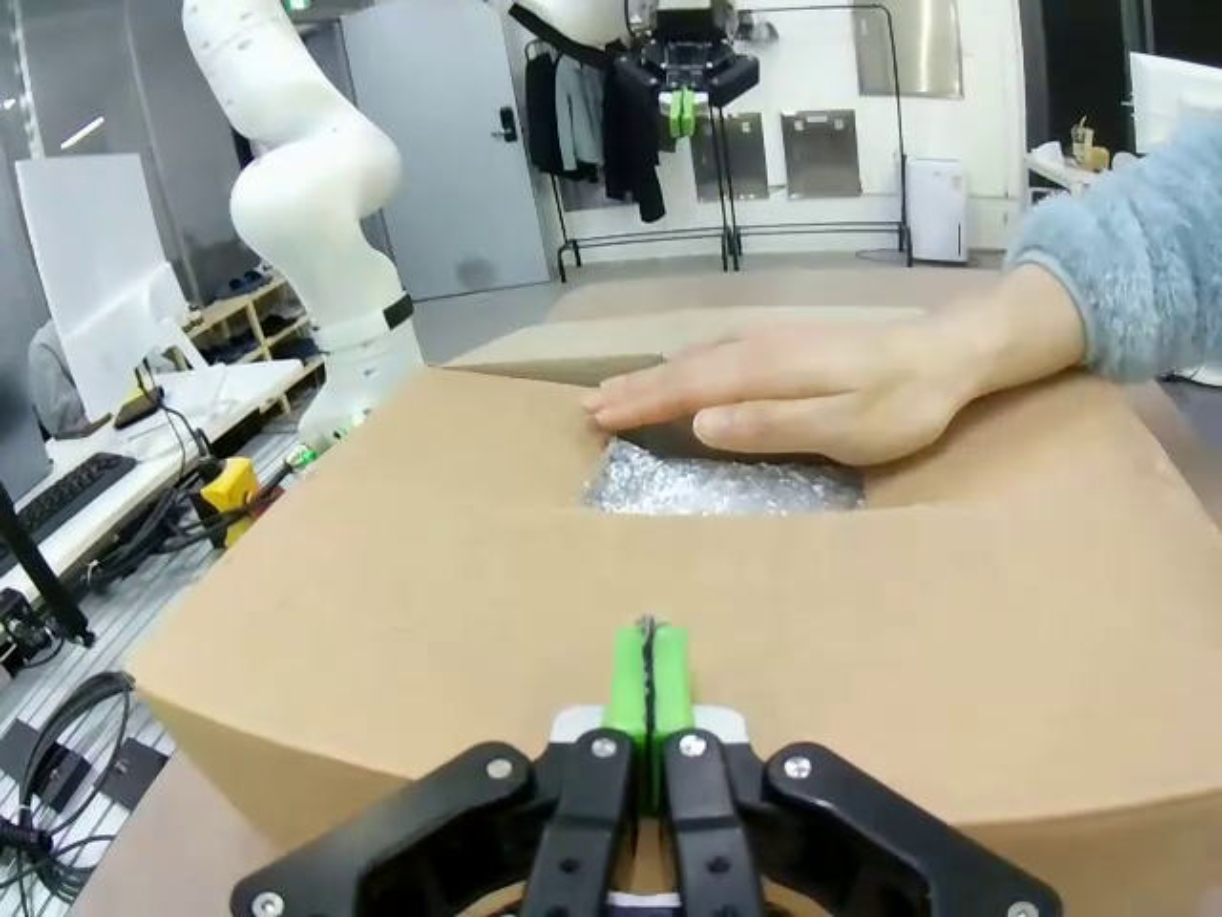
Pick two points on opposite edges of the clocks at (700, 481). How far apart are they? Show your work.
Actual size: about 10.0 cm
Edge pixels: (599, 475), (862, 491)
Apparent size = sqrt((862 - 599)^2 + (491 - 475)^2) = 263 px
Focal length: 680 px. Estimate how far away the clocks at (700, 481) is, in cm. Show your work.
Distance = focal length * actual size / apparent size = 680 * 10.0 / 263 = 25.9 cm
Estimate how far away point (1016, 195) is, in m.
3.202
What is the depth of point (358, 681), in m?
0.162
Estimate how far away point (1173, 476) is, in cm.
18.8
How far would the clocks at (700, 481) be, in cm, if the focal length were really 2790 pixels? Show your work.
Distance = focal length * actual size / apparent size = 2790 * 10.0 / 263 = 106.1 cm
